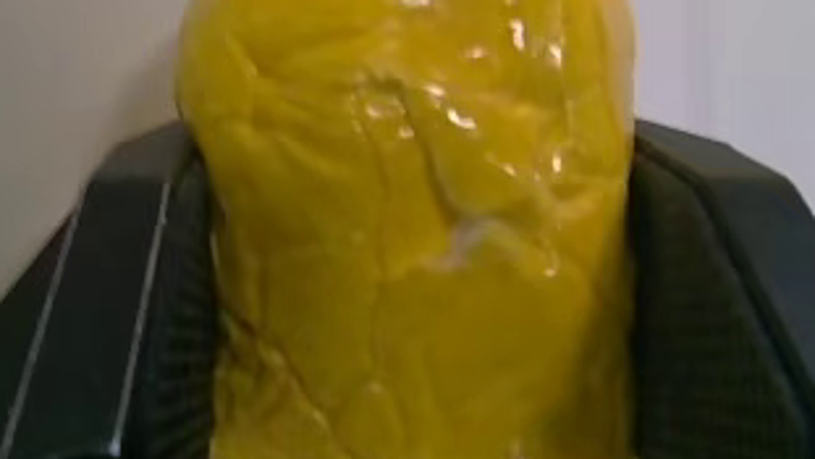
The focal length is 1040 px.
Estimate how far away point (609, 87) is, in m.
0.082
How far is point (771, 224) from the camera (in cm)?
7.0
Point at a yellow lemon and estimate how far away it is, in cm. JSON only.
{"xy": [404, 74], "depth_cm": 7.5}
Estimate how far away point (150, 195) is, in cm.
7.5
